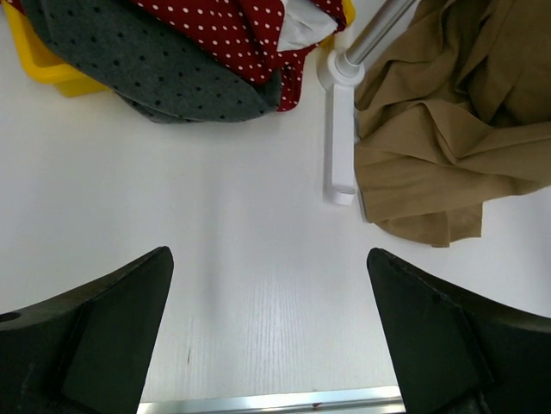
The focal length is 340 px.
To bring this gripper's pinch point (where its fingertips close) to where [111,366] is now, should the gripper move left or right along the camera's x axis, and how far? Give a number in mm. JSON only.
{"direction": "left", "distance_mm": 44}

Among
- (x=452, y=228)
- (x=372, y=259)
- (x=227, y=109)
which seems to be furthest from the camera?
(x=452, y=228)

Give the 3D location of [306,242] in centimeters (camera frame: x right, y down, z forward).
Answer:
(3.5, 3.9, 40.2)

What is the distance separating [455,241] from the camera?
448 mm

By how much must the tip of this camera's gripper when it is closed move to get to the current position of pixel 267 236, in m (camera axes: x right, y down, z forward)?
(-0.009, 0.012, 0.244)

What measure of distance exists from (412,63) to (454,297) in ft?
1.47

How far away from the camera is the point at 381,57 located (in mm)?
459

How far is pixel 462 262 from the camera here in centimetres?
44.4

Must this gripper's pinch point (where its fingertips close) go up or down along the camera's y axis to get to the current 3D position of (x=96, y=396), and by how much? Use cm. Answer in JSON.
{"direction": "down", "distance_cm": 2.8}

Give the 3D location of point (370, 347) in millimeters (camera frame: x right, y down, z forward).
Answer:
(110, 161, 393)

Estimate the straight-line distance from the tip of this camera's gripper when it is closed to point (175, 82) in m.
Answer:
0.23

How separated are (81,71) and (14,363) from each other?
1.031 feet

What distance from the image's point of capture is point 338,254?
40.8cm

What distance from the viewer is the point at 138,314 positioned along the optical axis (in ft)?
0.36

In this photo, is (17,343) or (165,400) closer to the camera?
(17,343)

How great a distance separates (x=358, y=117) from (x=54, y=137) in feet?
1.17

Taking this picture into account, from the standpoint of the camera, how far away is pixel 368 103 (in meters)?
0.44

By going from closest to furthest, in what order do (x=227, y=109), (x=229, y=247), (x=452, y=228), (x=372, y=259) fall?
(x=372, y=259) → (x=227, y=109) → (x=229, y=247) → (x=452, y=228)

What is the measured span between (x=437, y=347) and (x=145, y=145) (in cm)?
37.0

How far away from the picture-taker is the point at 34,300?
32.7cm

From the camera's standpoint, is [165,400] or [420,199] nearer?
[165,400]

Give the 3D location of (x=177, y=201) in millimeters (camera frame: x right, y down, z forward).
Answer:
(-112, -10, 378)

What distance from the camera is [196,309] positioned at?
1.178 feet

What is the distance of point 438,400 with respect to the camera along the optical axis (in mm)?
87

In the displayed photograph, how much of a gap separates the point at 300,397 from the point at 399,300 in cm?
30.5

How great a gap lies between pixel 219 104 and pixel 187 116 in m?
0.03

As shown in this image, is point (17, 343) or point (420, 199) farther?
point (420, 199)
